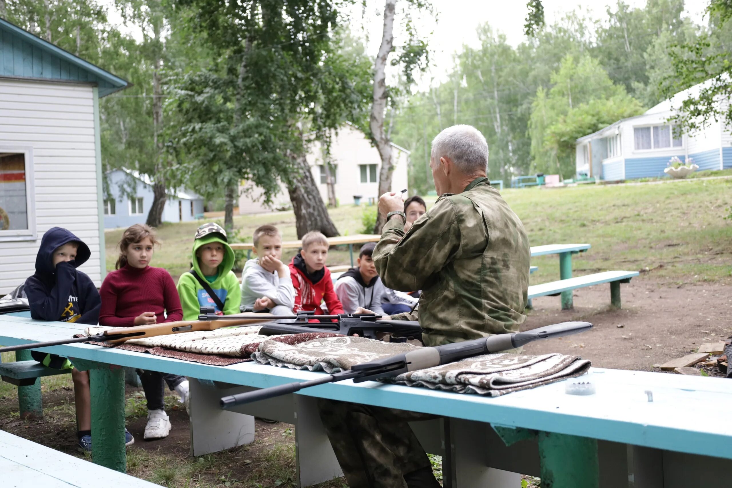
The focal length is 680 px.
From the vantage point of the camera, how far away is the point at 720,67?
561 inches

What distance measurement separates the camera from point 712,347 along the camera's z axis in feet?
17.6

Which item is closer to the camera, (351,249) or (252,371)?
(252,371)

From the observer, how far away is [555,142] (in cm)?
4100

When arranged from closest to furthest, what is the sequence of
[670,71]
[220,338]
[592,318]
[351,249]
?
[220,338]
[592,318]
[351,249]
[670,71]

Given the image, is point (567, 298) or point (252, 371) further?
point (567, 298)

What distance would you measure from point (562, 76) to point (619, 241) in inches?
1456

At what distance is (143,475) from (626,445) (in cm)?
269

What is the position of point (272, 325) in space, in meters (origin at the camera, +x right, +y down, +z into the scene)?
(-0.46, 0.40, 3.32)

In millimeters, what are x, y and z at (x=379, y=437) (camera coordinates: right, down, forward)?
(50, 748, 2629)

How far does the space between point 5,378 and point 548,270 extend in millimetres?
10202

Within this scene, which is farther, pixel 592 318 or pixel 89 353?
pixel 592 318

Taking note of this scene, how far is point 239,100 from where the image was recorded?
1487cm

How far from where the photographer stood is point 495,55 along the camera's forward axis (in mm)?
52188

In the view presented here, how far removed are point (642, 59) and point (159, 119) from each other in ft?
127

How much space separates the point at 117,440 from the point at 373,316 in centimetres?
148

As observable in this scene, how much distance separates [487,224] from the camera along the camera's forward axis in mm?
2627

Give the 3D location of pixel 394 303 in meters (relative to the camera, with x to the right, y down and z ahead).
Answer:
(0.24, 0.50, 5.71)

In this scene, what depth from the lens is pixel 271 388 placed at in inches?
69.4

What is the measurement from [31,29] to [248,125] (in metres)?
16.4

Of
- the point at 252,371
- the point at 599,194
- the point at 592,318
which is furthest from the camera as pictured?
the point at 599,194

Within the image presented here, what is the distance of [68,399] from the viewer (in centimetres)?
562

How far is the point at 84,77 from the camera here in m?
12.2
